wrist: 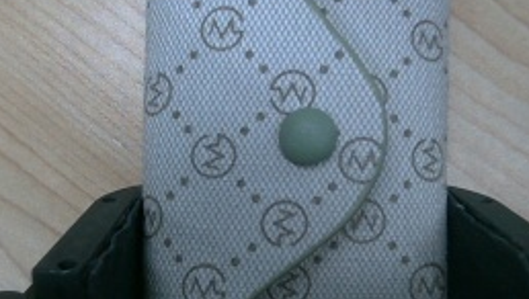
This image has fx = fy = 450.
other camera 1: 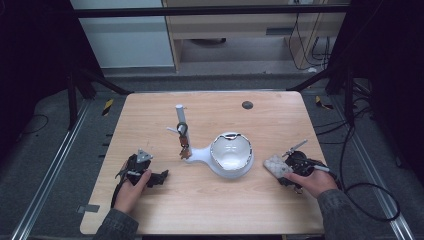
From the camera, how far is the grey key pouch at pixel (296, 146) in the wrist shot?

69 mm.

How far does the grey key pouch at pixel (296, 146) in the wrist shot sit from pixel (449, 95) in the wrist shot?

58 mm.

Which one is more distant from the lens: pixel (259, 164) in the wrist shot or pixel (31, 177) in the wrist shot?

Pixel (31, 177) in the wrist shot.

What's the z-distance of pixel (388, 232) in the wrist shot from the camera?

74 mm.

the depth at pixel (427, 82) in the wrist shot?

77 mm.

